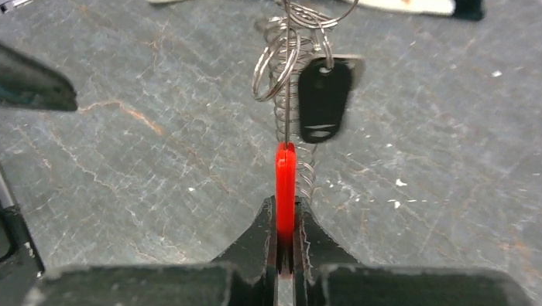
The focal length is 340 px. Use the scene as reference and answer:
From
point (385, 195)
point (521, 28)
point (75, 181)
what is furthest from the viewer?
point (521, 28)

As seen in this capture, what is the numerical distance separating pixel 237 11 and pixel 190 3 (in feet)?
0.219

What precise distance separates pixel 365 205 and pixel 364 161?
0.166ft

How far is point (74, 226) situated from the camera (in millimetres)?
355

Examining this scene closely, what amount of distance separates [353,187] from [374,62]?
170 mm

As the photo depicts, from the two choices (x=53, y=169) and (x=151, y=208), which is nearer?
(x=151, y=208)

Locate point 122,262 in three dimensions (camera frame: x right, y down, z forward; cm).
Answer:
(-14.8, 11.0, 33.7)

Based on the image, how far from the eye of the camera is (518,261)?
1.034 feet

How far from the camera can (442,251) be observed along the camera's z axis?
324 mm

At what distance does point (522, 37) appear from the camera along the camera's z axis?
42.8 cm

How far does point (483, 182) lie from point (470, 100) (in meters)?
0.106

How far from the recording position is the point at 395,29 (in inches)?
17.37

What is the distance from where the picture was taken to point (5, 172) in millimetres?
384

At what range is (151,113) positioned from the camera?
406 mm

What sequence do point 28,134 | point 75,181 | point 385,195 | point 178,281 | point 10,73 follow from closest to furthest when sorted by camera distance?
1. point 178,281
2. point 10,73
3. point 385,195
4. point 75,181
5. point 28,134

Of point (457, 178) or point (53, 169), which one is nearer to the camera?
point (457, 178)

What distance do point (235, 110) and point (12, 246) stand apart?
0.876 feet

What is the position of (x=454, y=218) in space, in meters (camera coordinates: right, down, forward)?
(0.192, 0.069, 0.337)

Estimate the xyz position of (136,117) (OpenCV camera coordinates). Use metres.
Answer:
(-0.158, -0.042, 0.405)

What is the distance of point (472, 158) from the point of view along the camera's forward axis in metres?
0.363

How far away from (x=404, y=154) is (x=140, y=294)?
0.373m

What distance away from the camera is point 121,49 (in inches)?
17.62
